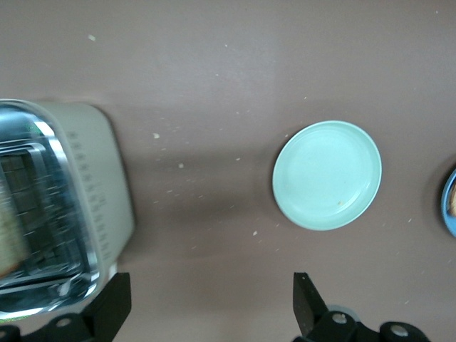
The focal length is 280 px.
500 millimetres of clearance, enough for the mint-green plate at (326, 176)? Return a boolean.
true
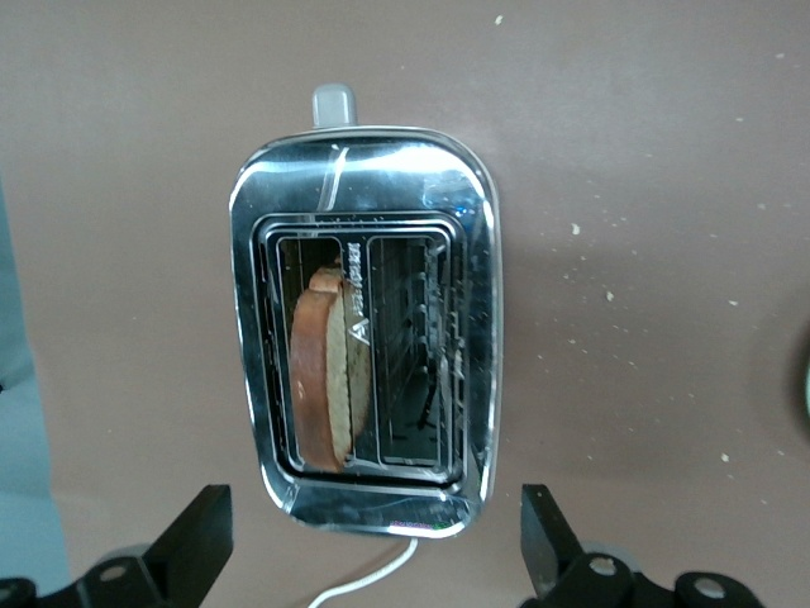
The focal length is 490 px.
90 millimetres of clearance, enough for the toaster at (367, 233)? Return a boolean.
false
